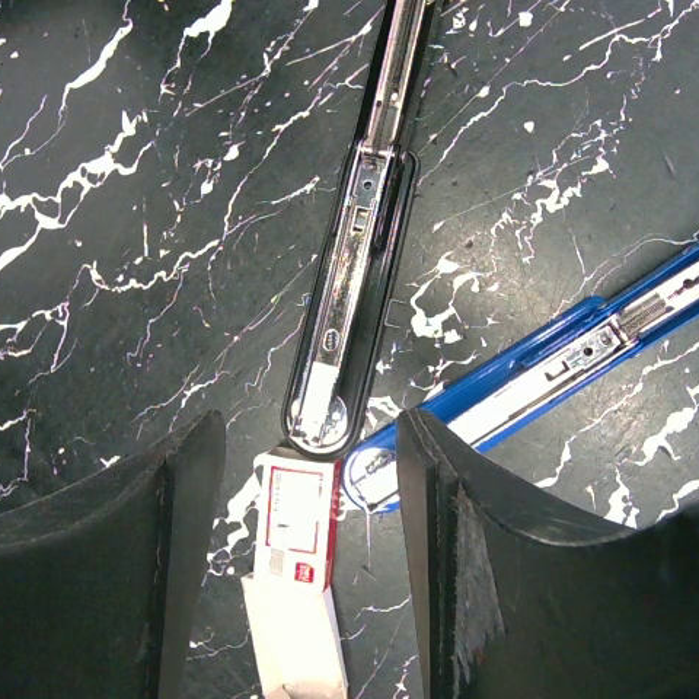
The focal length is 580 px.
the red-and-white box width estimate ... 3.9cm
the red-and-white box estimated length ... 6.5cm
